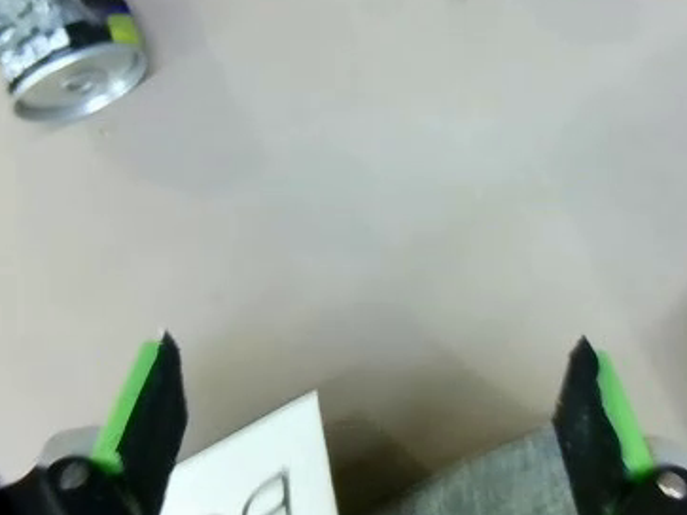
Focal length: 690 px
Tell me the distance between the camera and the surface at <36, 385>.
26.4 centimeters.

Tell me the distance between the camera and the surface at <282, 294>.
25.0 centimeters.

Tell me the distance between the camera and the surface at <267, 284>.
25.0 centimeters.

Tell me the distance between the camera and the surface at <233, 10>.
24.6 centimeters.

